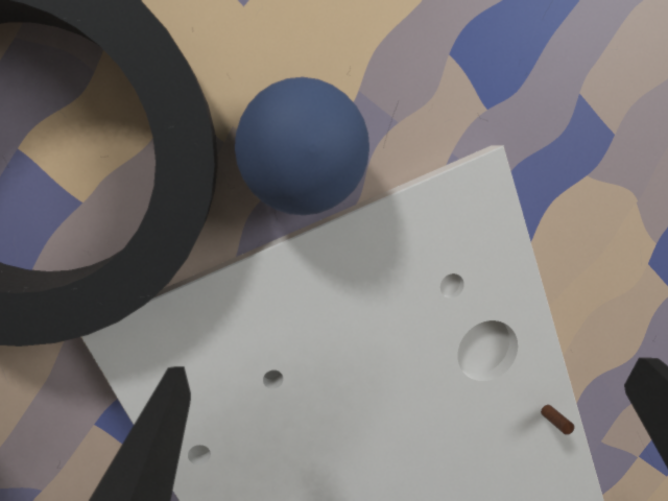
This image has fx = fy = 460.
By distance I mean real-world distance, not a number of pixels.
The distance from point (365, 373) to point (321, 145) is 9.0 cm.
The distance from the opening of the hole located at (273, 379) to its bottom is 0.7 cm.
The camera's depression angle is 73°.
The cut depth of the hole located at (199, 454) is 0.5 cm.
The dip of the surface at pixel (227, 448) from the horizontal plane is 0°.
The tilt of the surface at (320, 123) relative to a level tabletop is 21°.
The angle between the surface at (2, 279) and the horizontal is 90°.
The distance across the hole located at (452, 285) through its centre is 0.9 cm.
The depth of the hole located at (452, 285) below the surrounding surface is 0.3 cm.
